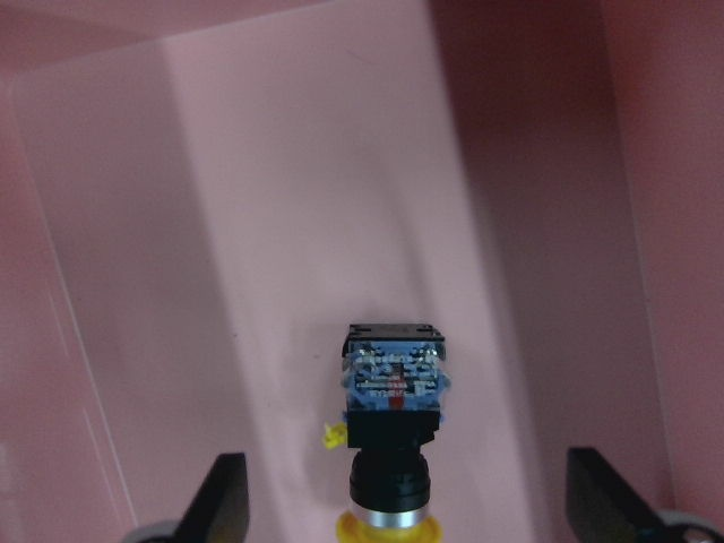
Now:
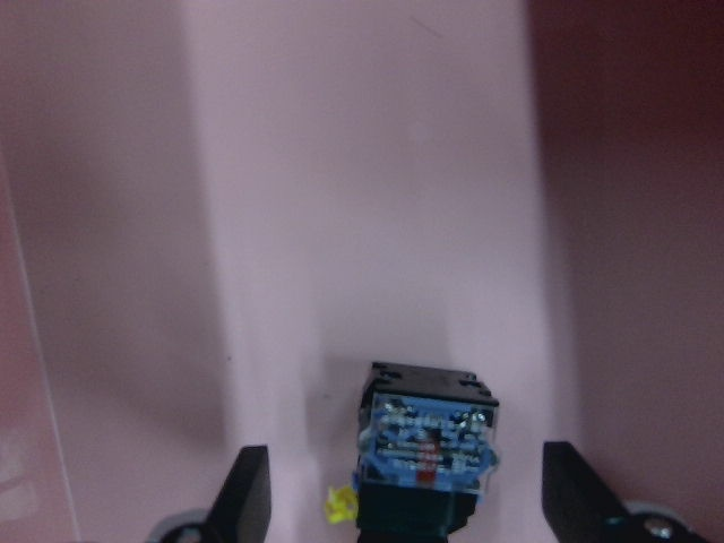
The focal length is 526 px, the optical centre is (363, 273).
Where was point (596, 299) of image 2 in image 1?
[519, 255]
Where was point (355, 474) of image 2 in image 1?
[344, 412]
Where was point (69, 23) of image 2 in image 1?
[80, 83]
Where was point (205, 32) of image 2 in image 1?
[188, 79]
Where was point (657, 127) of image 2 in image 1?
[549, 115]
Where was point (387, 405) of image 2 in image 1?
[360, 350]
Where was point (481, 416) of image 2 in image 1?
[433, 351]
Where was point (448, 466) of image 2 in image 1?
[412, 391]
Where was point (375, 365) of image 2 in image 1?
[351, 326]
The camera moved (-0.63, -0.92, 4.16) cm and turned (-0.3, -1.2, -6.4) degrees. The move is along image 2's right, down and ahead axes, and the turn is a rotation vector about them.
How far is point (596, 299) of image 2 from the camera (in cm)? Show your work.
Same point in image 1: (519, 255)
Lens distortion: small
Without the rotation = (519, 255) rotated by (0.3, 1.2, 6.4) degrees = (532, 270)
Shift in x = 532 - 596 = -64 px
Pixels from centre = 532 - 363 = 169 px
Depth = (focal length * move right - pixels from centre * move ahead) / shift = (526 * (-0.63) - 169 * 4.16) / (-64) = (-331.38 - 703.04) / (-64) = -1034.42 / (-64) = 16.2 cm
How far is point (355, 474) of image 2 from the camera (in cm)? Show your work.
Same point in image 1: (344, 412)
Lens distortion: small
Without the rotation = (344, 412) rotated by (0.3, 1.2, 6.4) degrees = (340, 407)
Shift in y = 407 - 474 = -67 px
Pixels from centre = 407 - 273 = 134 px
Depth = (focal length * move down - pixels from centre * move ahead) / shift = (526 * (-0.92) - 134 * 4.16) / (-67) = (-483.92 - 557.44) / (-67) = -1041.36 / (-67) = 15.5 cm
